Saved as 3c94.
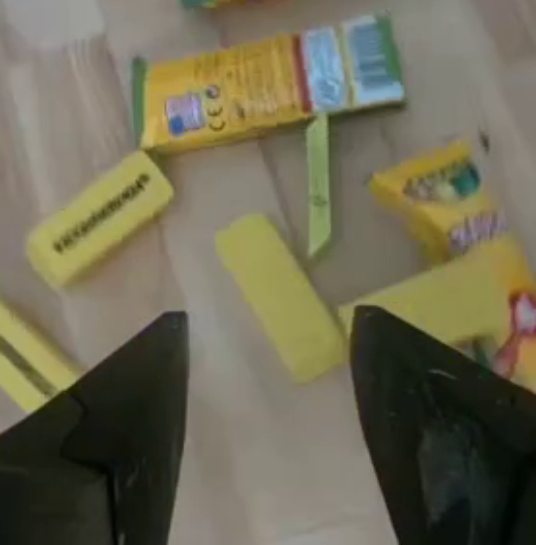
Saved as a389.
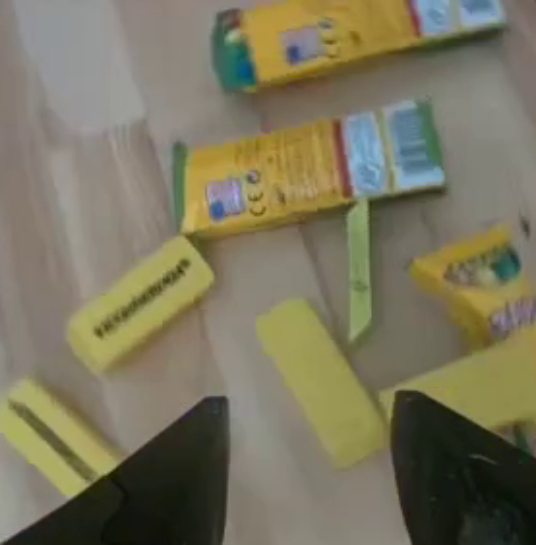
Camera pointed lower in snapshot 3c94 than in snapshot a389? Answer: Yes
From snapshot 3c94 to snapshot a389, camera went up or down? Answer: Up
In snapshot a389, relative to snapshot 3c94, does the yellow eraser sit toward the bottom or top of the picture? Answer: Bottom
